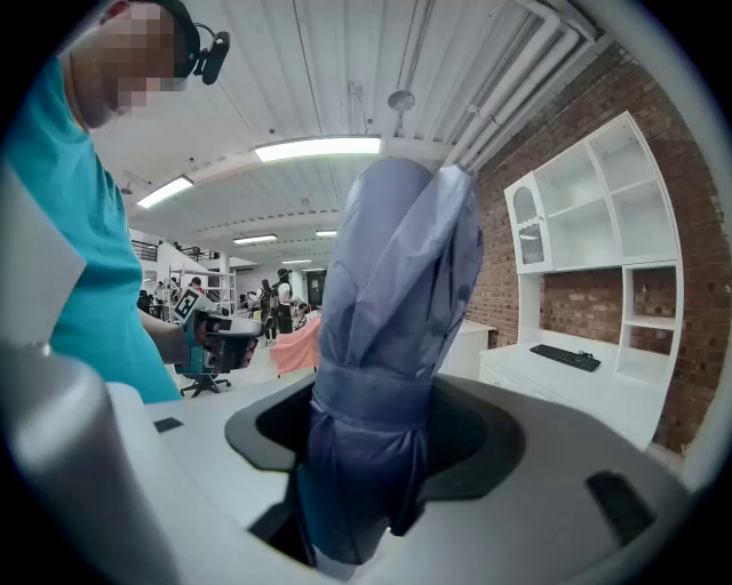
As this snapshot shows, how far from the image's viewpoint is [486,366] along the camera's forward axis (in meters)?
0.918

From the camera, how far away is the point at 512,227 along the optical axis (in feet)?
3.252

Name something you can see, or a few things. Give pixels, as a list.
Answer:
- strap (372, 406)

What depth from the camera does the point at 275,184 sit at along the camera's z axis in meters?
2.285

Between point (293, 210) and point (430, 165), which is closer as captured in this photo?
point (430, 165)

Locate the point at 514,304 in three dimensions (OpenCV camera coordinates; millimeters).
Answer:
(1360, 114, 1346)

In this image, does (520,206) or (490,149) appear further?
(490,149)

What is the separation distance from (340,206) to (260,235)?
2044mm

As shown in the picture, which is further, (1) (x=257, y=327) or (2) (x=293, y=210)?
(2) (x=293, y=210)

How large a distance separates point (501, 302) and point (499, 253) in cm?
50.3

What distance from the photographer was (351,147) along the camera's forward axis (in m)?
1.350

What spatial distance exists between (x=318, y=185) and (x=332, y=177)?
1.025 ft

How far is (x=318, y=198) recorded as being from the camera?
2.877 m

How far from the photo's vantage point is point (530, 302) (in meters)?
0.996

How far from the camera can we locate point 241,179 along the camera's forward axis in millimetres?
1987

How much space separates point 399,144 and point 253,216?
130.97 inches

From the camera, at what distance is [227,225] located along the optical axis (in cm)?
332.5

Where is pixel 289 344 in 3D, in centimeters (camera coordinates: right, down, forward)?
(-91.9, 60.8, 186.9)
